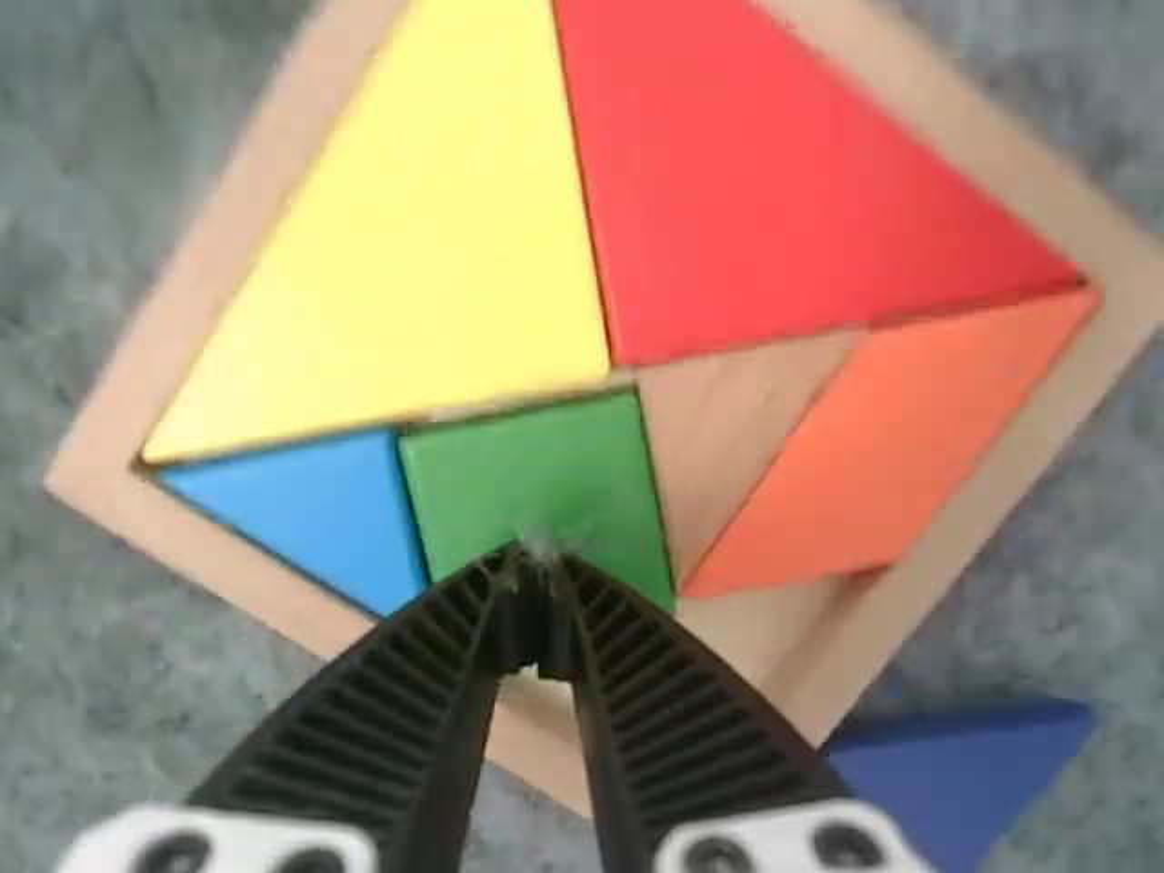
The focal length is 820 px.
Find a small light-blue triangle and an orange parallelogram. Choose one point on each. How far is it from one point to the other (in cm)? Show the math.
Small light-blue triangle: at (301, 511), depth ~ 12.3 cm
Orange parallelogram: at (892, 439), depth ~ 12.2 cm
Difference across the image ~ 8.8 cm
Depth difference = 12.3 - 12.2 = 0.1 cm
Total distance = sqrt(difference across the image**2 + depth difference**2) = sqrt(8.8**2 + 0.1**2) = 8.8 cm
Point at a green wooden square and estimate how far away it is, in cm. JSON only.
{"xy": [537, 481], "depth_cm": 12.1}
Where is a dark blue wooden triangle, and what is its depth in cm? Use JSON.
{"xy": [964, 766], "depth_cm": 13.5}
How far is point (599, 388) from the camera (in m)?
0.121
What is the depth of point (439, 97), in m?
0.112
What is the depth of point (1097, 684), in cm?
14.3
